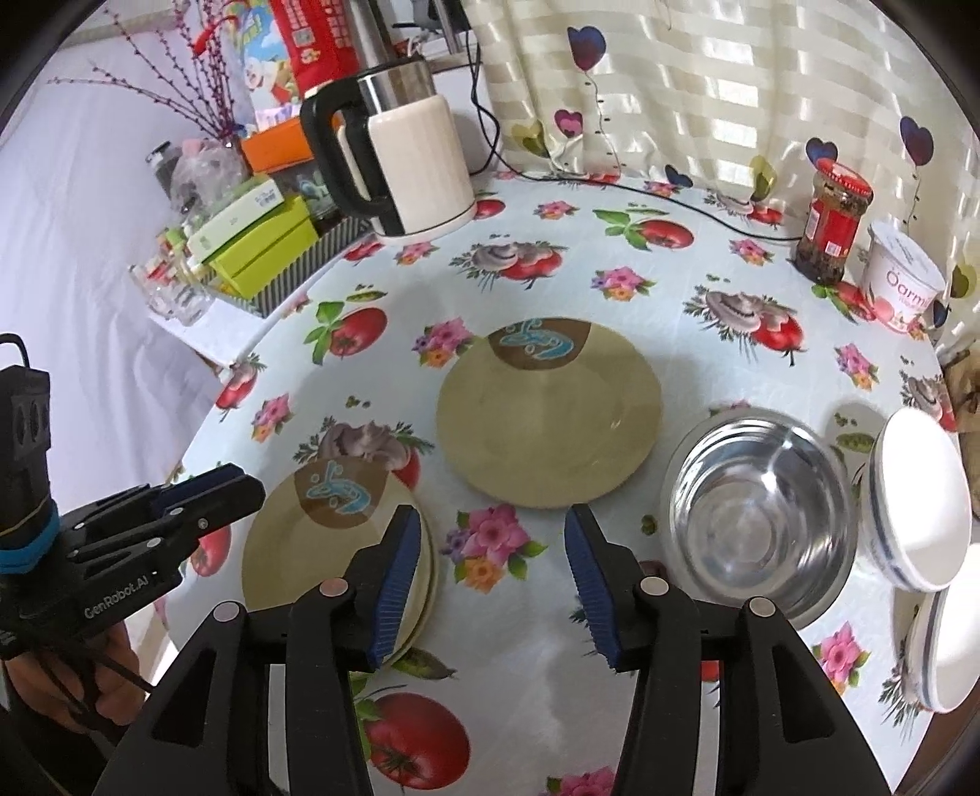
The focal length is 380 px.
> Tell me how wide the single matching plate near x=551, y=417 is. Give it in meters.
0.15 m
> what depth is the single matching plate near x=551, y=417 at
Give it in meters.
0.25 m
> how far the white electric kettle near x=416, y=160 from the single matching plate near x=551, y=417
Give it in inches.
13 in
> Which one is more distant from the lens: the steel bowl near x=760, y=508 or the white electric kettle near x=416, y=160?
the white electric kettle
